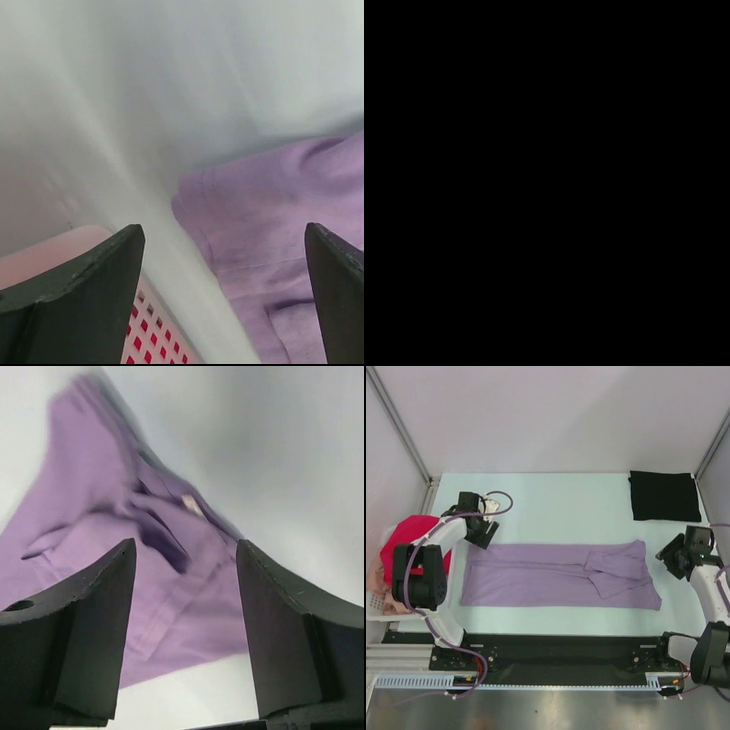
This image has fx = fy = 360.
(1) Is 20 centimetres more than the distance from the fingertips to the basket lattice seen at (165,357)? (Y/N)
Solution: Y
